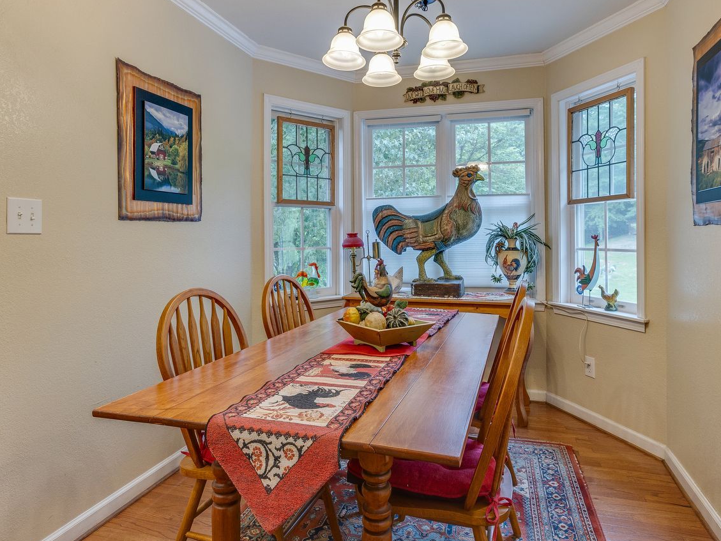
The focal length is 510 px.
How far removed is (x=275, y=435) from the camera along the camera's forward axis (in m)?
1.14

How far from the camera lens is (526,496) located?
2.33 meters

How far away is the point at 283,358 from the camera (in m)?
1.75

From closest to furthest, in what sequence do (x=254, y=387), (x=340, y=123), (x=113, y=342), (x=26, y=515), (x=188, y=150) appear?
1. (x=254, y=387)
2. (x=26, y=515)
3. (x=113, y=342)
4. (x=188, y=150)
5. (x=340, y=123)

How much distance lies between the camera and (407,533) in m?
2.07

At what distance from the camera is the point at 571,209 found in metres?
3.46

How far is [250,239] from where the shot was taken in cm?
332

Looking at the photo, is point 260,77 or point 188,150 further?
point 260,77

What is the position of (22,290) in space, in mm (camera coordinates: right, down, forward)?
(-1184, 66, 1791)

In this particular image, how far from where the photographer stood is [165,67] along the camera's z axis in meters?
2.51

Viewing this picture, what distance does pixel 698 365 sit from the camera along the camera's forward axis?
2.25 meters

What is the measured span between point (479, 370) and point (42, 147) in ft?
5.68

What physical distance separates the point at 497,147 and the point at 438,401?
9.37 feet

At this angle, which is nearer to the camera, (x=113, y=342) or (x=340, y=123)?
(x=113, y=342)

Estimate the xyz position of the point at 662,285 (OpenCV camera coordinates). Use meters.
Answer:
(1.62, 0.07, 2.75)

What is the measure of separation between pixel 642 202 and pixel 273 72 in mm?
2466

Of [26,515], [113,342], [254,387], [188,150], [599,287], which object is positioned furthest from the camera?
[599,287]

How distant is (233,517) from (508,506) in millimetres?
747

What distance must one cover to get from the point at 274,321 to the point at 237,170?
1212 millimetres

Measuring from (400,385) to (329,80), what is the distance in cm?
291

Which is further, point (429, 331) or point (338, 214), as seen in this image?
point (338, 214)

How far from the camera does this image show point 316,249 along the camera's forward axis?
3822mm

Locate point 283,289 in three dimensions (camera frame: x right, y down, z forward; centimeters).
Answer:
(-38, 9, 254)
